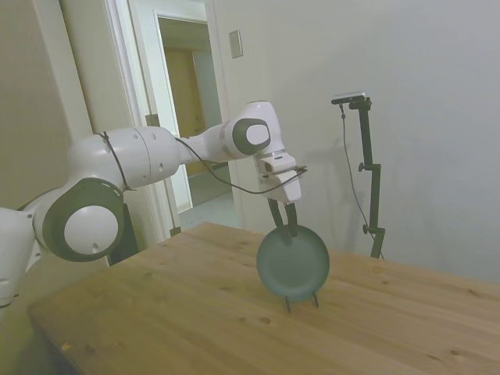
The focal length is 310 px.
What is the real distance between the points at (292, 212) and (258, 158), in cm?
16.1
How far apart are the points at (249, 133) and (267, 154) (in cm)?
9.3
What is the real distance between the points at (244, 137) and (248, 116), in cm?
6.4
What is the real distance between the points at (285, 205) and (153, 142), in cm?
37.0
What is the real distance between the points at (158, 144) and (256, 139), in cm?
24.1
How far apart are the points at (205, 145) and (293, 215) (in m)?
0.28
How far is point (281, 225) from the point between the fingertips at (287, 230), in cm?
4.0
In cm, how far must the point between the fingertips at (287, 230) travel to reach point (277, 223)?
4.3
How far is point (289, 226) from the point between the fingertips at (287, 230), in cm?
5.5
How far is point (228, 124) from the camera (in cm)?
70.2
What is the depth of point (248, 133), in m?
0.69
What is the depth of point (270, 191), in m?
0.82
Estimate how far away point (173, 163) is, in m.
0.56
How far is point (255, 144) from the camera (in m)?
0.69
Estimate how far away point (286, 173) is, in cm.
72.4
